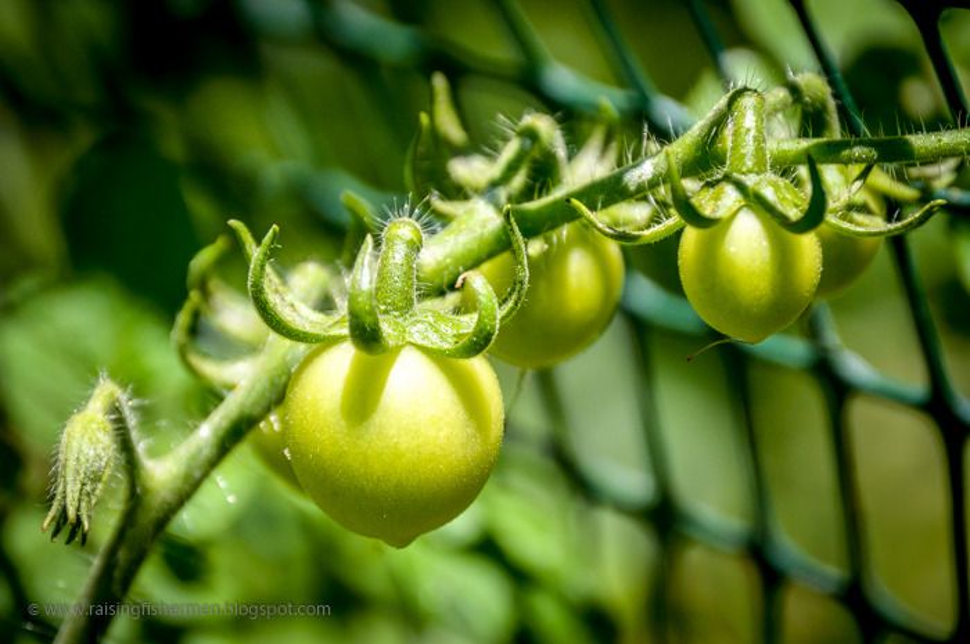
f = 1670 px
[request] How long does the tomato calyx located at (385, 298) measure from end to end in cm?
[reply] 2.7 centimeters
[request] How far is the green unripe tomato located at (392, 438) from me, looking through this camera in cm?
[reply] 16.5 centimeters
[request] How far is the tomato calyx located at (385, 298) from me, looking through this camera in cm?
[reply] 17.1 centimeters
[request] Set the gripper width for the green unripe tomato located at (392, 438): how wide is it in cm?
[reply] 2.2 centimeters
